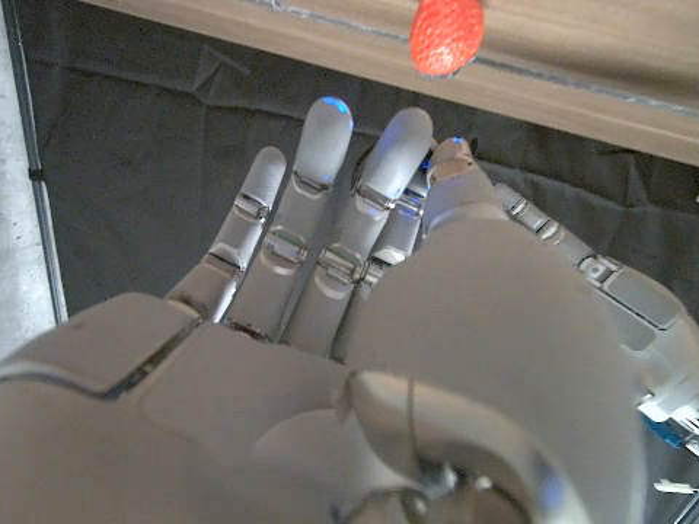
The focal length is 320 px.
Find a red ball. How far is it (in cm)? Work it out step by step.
Position in the image: (444, 34)
Edge pixels: (409, 39), (482, 39)
Size in the image = 482 − 409 = 73 px
True size ≈ 4.3 cm
Distance from the camera = focal length × true size / size in the image = 320 × 4.3 / 73 = 18.8 cm
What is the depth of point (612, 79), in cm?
26.1
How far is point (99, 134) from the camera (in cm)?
68.1
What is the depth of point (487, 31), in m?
0.24
